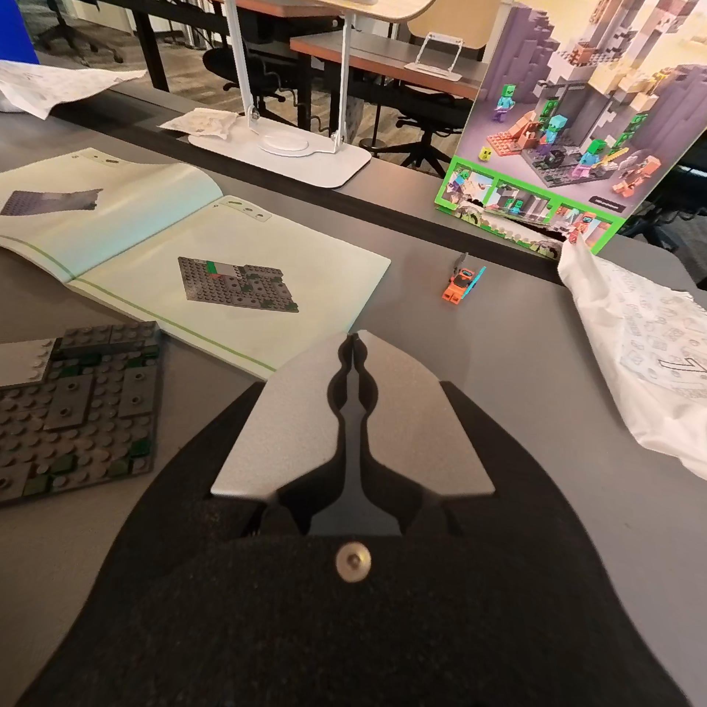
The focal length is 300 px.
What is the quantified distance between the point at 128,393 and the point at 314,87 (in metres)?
4.110

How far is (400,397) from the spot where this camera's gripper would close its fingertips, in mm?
60

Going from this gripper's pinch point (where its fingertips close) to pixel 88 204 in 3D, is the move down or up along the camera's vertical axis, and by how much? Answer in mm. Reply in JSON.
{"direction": "up", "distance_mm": 118}

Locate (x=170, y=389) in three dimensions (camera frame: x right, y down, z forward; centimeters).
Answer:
(-11.2, 2.2, 18.2)

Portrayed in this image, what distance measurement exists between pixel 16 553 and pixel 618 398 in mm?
342

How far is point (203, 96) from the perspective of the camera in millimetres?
2697

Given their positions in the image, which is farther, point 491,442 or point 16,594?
point 16,594

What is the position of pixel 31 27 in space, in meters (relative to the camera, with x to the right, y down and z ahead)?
(-3.237, -3.274, 2.978)

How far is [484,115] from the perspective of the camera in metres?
0.310

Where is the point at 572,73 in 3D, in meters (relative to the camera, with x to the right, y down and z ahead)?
(0.194, -0.249, 0.263)

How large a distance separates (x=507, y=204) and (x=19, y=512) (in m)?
0.459

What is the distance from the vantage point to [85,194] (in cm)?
27.6

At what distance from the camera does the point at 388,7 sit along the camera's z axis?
11.52 inches

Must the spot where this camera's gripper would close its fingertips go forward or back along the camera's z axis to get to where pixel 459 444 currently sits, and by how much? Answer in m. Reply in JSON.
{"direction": "back", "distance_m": 0.069}

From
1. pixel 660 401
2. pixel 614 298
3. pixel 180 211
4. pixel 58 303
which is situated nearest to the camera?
pixel 660 401

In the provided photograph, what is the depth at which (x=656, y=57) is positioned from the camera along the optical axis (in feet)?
0.774

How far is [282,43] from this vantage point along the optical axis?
1407 mm

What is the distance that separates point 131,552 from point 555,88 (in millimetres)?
422

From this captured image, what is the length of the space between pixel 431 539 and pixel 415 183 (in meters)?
0.473

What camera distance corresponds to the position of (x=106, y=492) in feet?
0.473

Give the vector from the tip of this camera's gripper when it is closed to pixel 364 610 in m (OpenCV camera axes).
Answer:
(0.001, 0.047, -0.100)

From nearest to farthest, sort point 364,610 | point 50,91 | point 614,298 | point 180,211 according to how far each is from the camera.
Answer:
point 364,610
point 614,298
point 180,211
point 50,91

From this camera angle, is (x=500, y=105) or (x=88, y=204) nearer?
(x=88, y=204)

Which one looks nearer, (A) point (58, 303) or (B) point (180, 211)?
(A) point (58, 303)

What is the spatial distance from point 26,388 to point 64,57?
15.301 ft

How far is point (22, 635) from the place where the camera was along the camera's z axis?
0.112 metres

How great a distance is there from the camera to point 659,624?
0.471 feet
